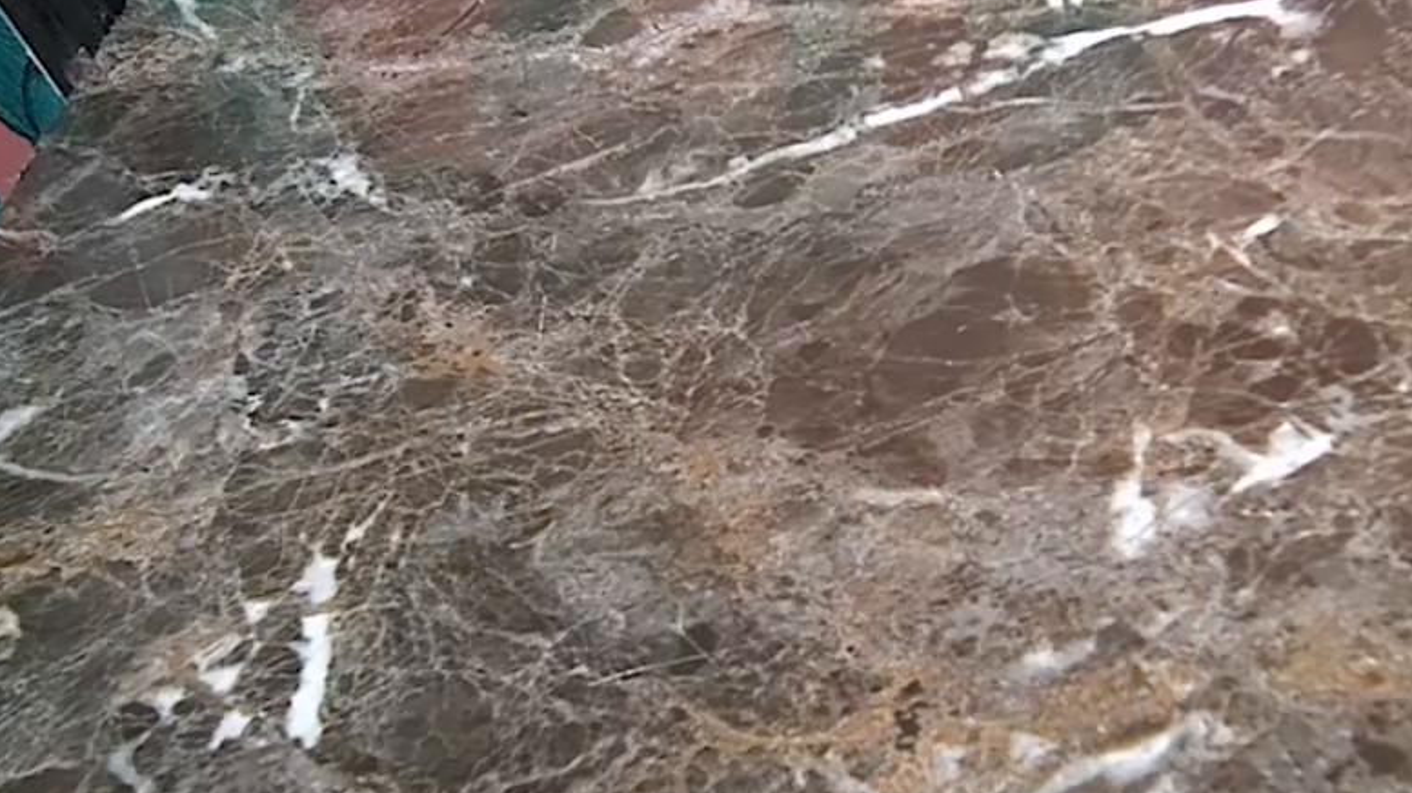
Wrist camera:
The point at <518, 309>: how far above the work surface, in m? 0.000 m
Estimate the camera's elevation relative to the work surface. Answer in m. 0.174 m
